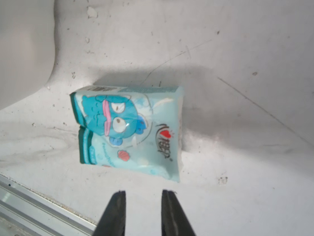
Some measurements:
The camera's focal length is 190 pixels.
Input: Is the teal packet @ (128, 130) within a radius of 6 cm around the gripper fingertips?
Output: yes
